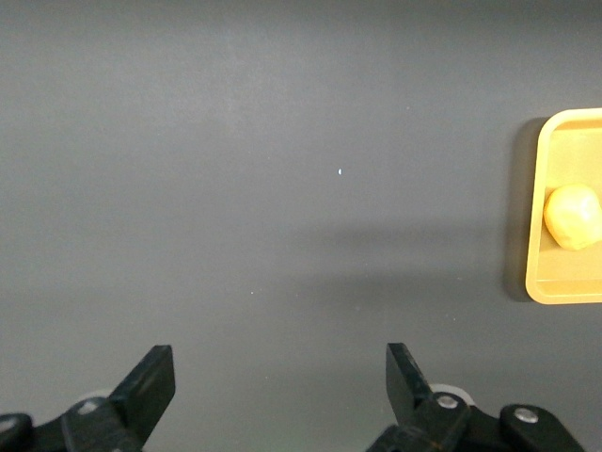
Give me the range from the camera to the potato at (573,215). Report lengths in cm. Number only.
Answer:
46.2
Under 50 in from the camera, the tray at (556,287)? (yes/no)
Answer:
Yes.
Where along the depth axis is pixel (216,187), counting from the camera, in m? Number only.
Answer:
0.513
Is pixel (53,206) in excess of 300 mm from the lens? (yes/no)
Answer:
Yes.
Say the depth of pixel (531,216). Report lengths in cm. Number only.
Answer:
48.6
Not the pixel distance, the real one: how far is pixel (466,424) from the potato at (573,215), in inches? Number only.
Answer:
18.8
